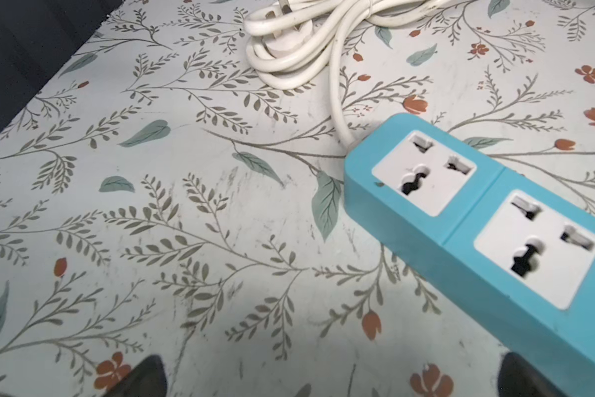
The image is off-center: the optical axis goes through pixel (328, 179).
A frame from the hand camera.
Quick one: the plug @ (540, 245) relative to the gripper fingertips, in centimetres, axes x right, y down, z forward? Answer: (7.8, -2.9, 2.9)
